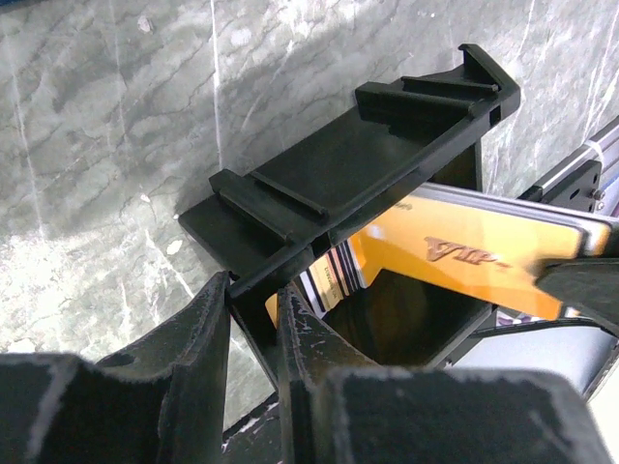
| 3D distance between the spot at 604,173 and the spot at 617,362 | 46.7 centimeters |
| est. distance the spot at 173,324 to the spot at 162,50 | 11.8 centimeters |
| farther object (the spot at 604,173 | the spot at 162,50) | The spot at 604,173 |
